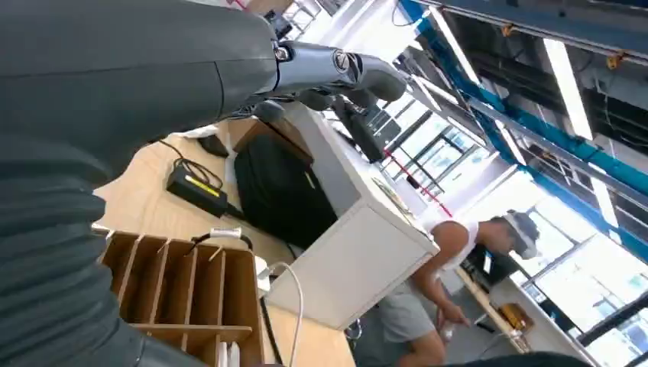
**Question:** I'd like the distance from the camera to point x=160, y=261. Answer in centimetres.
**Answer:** It's 27.6 cm away.

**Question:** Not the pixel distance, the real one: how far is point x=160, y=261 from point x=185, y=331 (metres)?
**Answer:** roughly 0.071 m

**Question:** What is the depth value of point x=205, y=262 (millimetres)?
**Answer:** Estimated at 308 mm.

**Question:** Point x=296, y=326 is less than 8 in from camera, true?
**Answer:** Nope.

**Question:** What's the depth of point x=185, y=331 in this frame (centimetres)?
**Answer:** I'd say 23.3 cm.

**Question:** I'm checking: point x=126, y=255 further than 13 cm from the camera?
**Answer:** Yep.

